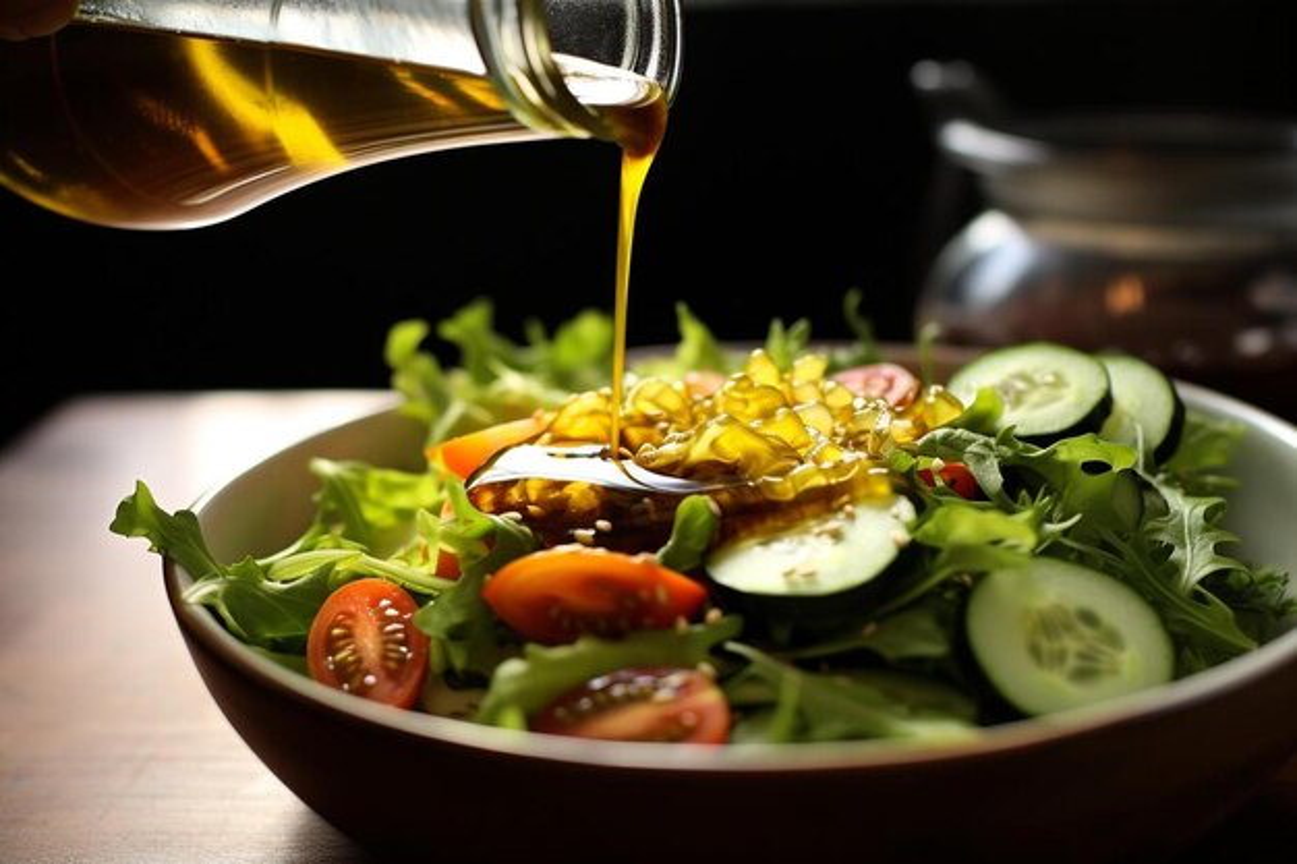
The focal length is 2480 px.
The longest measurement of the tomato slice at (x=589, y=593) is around 40 mm.
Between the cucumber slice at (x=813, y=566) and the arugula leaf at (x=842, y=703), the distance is 31 mm.
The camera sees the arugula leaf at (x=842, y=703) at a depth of 429 mm.
